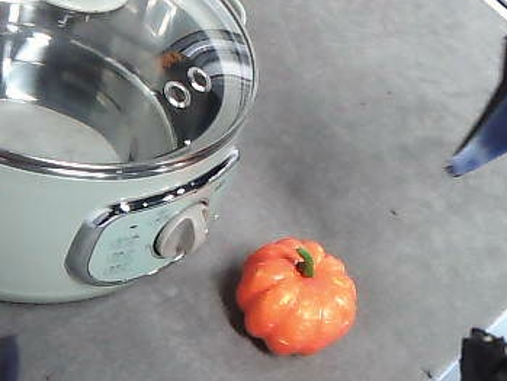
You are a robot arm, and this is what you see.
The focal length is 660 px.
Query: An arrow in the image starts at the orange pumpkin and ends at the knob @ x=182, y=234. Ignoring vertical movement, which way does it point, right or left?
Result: Left
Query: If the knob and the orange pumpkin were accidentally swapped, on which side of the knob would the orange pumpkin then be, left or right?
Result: Left
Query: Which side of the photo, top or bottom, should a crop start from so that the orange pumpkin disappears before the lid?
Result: Bottom
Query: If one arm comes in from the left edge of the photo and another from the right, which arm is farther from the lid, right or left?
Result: Right
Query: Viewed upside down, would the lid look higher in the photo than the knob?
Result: No
